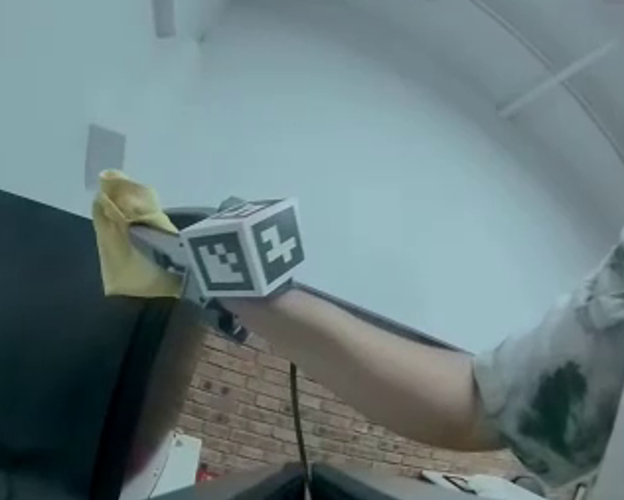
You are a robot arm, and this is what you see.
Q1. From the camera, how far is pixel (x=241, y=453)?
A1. Maybe 106.7 cm.

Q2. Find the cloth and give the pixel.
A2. (x=123, y=210)

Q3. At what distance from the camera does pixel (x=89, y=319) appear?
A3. Approximately 31.5 cm.

